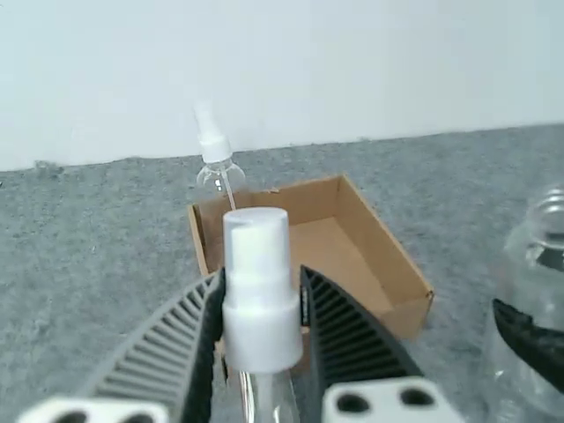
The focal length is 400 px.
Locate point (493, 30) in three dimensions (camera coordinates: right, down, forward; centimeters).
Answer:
(27.4, -23.9, 51.7)

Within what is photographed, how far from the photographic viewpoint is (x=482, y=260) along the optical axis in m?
0.414

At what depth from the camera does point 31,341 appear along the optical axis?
0.335 metres

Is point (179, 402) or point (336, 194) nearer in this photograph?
point (179, 402)

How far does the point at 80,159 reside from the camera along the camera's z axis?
0.555m

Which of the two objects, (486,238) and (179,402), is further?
(486,238)

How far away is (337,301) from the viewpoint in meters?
0.107

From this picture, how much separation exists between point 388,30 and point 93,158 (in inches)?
16.82

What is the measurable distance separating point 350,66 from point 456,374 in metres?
0.384

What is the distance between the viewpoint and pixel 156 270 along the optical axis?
39.1 cm

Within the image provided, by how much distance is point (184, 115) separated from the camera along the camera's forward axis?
1.753ft

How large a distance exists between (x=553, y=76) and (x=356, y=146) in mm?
308

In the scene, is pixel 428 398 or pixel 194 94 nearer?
pixel 428 398

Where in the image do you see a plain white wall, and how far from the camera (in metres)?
[370, 62], 0.523 metres

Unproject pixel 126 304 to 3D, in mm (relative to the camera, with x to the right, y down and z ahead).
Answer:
(-141, 81, 361)

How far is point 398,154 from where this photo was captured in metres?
0.548

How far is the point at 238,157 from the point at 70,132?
221 millimetres

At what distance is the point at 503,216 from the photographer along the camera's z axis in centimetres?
46.0
